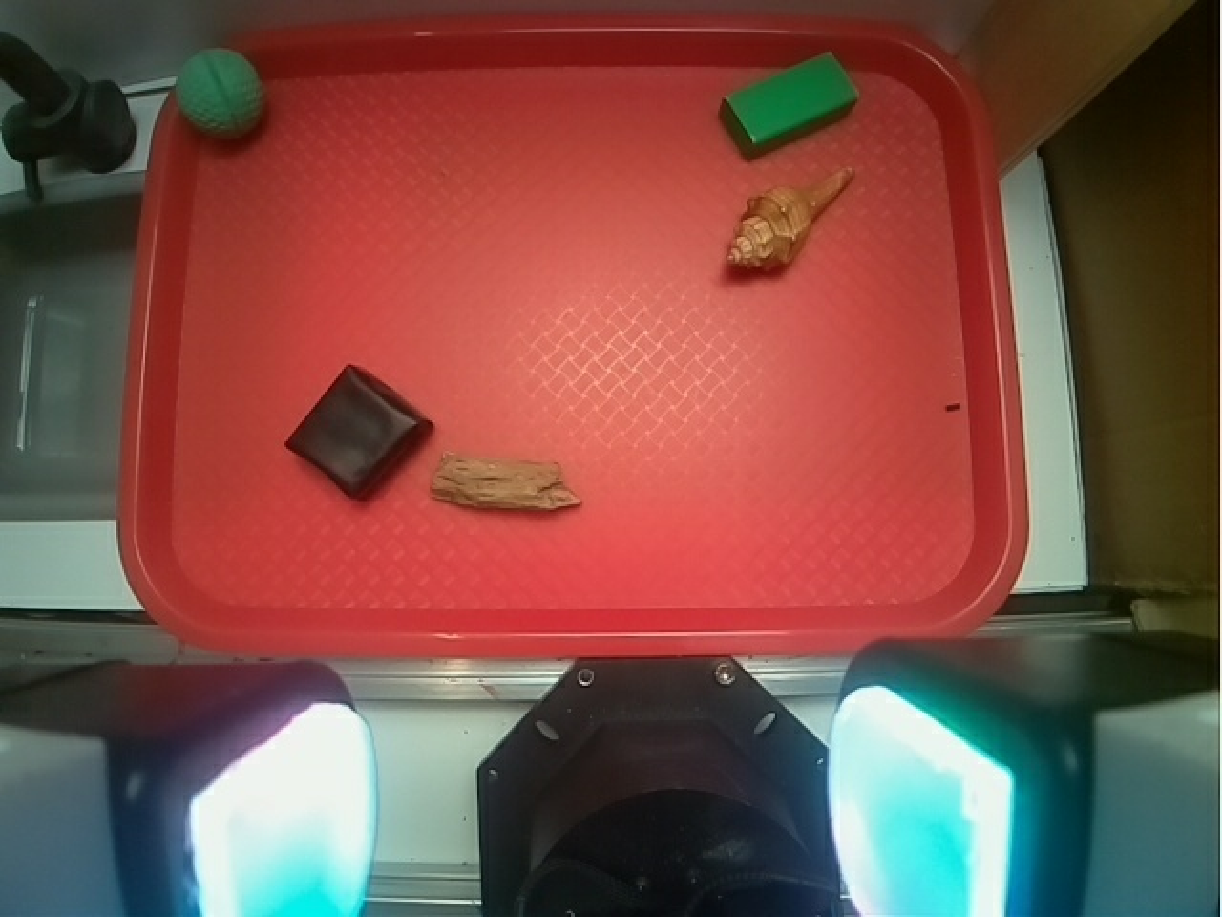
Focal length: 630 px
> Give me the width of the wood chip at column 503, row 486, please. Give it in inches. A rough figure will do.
1 in, roughly.
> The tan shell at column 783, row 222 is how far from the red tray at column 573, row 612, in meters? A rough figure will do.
0.20 m
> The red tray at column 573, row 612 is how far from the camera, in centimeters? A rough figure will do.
Estimated at 28 cm.
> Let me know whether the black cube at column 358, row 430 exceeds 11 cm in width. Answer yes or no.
no
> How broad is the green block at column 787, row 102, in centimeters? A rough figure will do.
I'd put it at 3 cm.
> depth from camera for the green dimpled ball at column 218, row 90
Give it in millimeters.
It's about 283 mm away.
